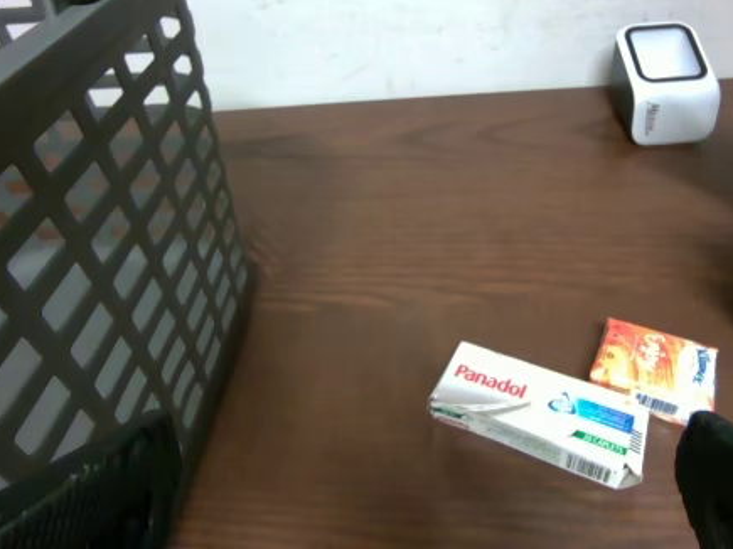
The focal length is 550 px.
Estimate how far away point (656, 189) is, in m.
0.518
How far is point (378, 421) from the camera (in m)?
0.363
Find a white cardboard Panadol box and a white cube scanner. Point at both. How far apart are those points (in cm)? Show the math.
White cardboard Panadol box: pixel (551, 415), depth ≈ 33.2 cm
White cube scanner: pixel (664, 85), depth ≈ 53.5 cm
Offset across the image ≈ 30.5 cm
Depth offset = 53.5 − 33.2 = 20.3 cm
Distance = √(offset across the image² + depth offset²) = √(30.5² + 20.3²) = 36.6 cm
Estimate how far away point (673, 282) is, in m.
0.435
